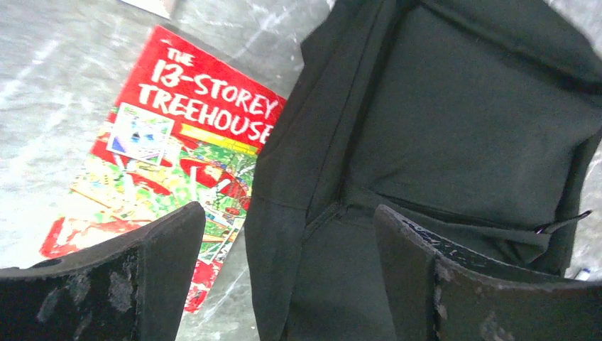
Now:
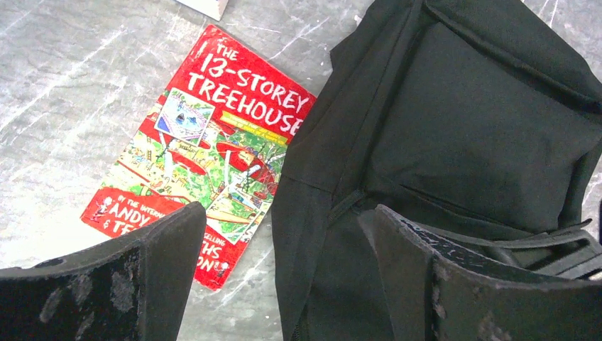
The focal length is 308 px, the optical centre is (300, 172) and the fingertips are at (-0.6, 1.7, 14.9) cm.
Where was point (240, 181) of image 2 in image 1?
[209, 198]
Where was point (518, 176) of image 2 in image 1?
[512, 172]
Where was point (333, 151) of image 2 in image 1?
[305, 164]
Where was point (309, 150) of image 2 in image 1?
[279, 164]
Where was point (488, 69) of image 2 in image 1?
[478, 55]
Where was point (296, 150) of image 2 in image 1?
[265, 164]
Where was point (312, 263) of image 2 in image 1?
[290, 277]
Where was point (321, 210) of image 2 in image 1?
[295, 230]
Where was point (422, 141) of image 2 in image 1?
[404, 144]
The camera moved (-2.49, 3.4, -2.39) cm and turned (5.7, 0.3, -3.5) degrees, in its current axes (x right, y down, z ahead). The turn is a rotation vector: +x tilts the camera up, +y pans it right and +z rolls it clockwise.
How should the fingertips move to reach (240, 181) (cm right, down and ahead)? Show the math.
Match in image 1: (209, 198)
Lens distortion: small
Corrected for the turn = (209, 198) rotated by (-5.7, -0.3, 3.5) degrees = (204, 223)
Shift in y = 223 - 181 = 42 px
Pixels from centre = 223 - 172 = 51 px
Depth = (focal length * move down - pixels from centre * move ahead) / shift = (308 * 3.4 - 51 * (-2.39)) / 42 = (1047.2 - (-121.89)) / 42 = 1169.09 / 42 = 27.8 cm
Right of the camera = (x - centre x) * depth / focal length = (240 - 300) * 27.8 / 308 = -5.4 cm
Down from the camera = (y - centre y) * depth / focal length = (181 - 172) * 27.8 / 308 = 0.8 cm
From the fingertips = (right, down, depth) - fingertips = (-5.4, 0.8, 27.8) - (-0.6, 1.7, 14.9) = (-4.8, -0.9, 12.9) cm
If I closed now, would that point be between the fingertips? no
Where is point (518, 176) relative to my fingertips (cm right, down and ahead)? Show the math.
Match in image 1: (512, 172)
Lens distortion: small
Corrected for the turn = (512, 172) rotated by (-5.7, -0.3, 3.5) degrees = (510, 216)
Shift in y = 216 - 176 = 40 px
Pixels from centre = 216 - 172 = 44 px
Depth = (focal length * move down - pixels from centre * move ahead) / shift = (308 * 3.4 - 44 * (-2.39)) / 40 = (1047.2 - (-105.16)) / 40 = 1152.36 / 40 = 28.8 cm
Right of the camera ≈ 20.8 cm
Down from the camera ≈ 0.4 cm
From the fingertips = (right, down, depth) - fingertips = (20.8, 0.4, 28.8) - (-0.6, 1.7, 14.9) = (21.4, -1.3, 13.9) cm
If I closed now, would that point be between the fingertips? no
